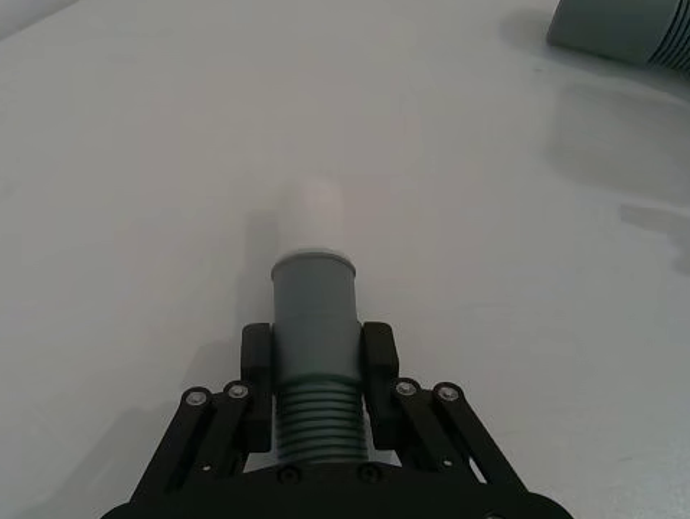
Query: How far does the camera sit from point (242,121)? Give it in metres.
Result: Somewhere near 0.226 metres.
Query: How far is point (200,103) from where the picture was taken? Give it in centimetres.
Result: 22.9 centimetres.
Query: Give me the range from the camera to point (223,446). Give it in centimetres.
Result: Somewhere near 13.0 centimetres.
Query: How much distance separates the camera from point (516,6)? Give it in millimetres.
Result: 268 millimetres from the camera.
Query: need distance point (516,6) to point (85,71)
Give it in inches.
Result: Straight line: 7.7 inches.
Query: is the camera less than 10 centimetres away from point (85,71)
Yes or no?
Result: No.
